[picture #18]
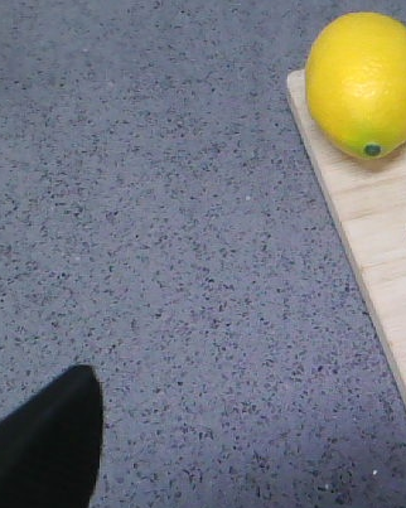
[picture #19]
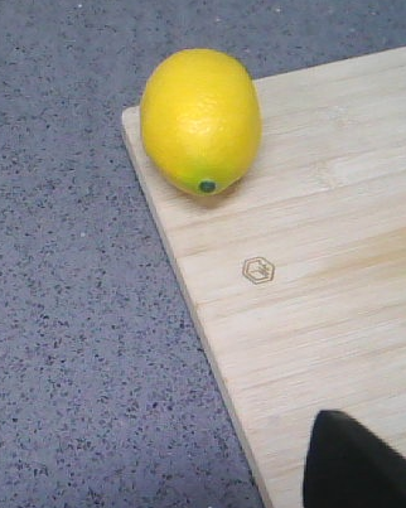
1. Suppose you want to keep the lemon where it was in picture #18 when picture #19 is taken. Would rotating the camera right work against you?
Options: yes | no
yes
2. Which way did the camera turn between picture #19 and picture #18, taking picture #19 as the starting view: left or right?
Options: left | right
left
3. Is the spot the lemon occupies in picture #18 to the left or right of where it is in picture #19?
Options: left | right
right
